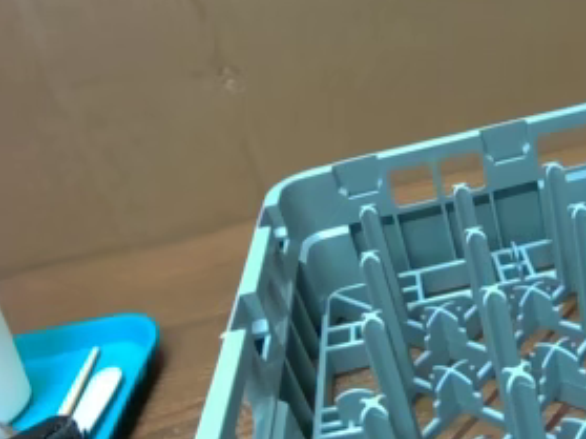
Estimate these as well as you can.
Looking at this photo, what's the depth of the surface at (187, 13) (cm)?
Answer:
58.4 centimeters
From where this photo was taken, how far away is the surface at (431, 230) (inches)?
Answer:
17.3 inches
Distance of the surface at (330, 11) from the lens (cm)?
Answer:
56.6 centimeters
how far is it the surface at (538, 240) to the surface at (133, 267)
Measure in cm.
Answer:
37.2 centimeters
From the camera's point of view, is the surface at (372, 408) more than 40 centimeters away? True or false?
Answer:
false
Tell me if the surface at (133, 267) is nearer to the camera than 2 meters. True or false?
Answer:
true
